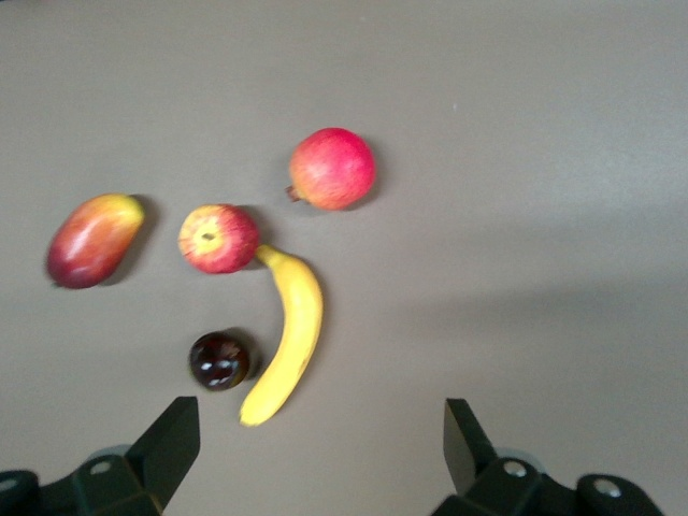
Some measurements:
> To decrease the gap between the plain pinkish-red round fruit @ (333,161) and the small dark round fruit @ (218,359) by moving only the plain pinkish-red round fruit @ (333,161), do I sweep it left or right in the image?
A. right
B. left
B. left
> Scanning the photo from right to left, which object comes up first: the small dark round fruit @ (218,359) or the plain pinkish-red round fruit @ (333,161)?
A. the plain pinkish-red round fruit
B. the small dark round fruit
A. the plain pinkish-red round fruit
